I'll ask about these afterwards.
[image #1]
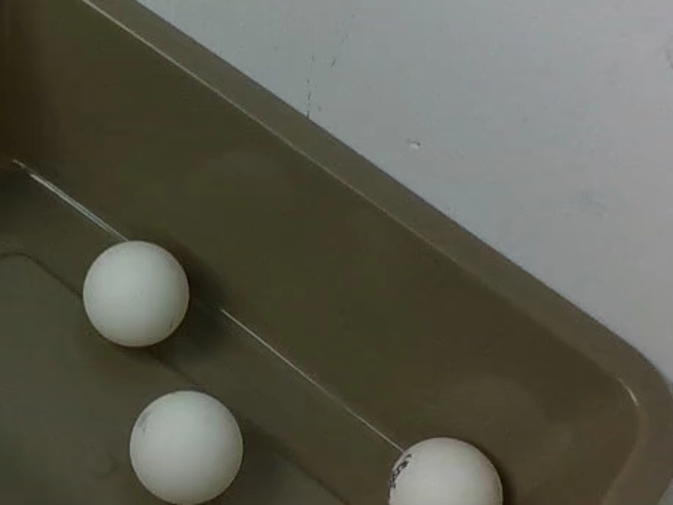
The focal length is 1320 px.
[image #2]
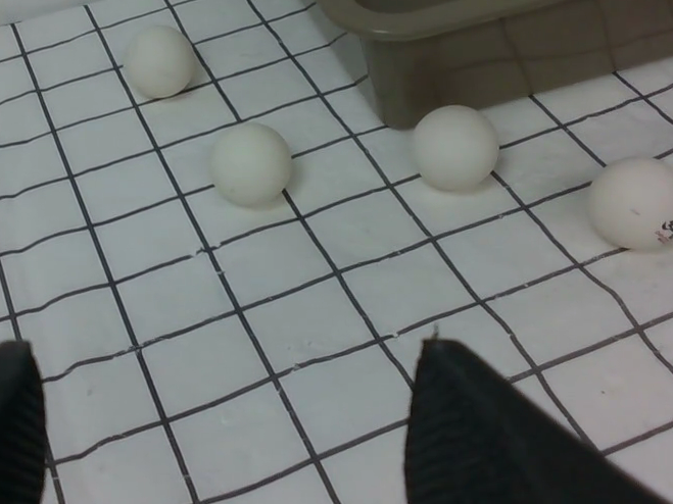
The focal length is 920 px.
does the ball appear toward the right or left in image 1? left
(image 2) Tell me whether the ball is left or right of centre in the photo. right
